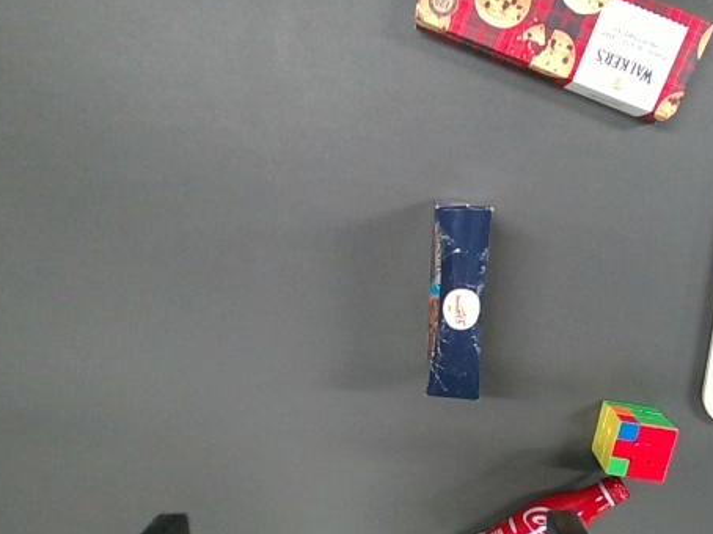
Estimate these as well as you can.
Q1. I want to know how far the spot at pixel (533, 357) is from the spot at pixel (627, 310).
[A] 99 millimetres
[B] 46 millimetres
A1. A

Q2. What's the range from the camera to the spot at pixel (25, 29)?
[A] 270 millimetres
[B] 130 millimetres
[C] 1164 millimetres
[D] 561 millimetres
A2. D

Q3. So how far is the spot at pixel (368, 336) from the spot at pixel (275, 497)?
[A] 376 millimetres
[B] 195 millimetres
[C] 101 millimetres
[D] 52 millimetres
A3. B

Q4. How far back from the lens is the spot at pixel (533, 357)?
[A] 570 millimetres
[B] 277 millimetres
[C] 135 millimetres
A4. A

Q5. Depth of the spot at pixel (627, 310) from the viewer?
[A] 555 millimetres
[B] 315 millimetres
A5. A

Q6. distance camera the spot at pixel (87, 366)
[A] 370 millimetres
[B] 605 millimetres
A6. B

